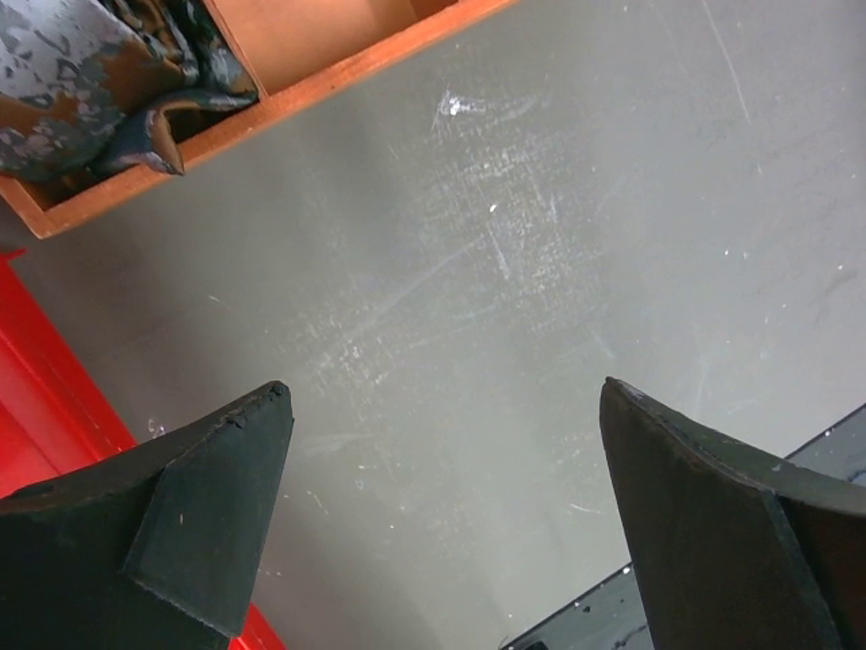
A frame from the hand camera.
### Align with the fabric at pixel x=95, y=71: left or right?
Left, that's it.

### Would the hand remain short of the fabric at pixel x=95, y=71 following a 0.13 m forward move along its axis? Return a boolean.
false

